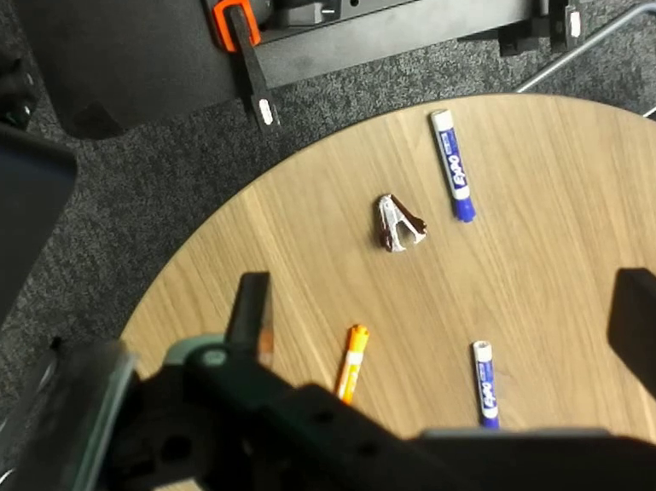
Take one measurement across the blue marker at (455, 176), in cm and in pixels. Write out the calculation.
Physical span ≈ 11.8 cm
Edges: (439, 111), (467, 222)
Apparent span = √((467 − 439)² + (222 − 111)²) = 114 px
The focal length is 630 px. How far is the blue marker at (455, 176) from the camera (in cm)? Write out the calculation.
Distance from the camera = focal length × physical span ÷ apparent span = 630 × 11.8 ÷ 114 = 65.2 cm
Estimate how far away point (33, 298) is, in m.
1.359
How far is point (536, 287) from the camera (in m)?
0.701
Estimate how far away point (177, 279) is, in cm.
62.9
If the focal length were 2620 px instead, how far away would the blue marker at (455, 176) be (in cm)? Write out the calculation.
Distance from the camera = focal length × physical span ÷ apparent span = 2620 × 11.8 ÷ 114 = 271.2 cm
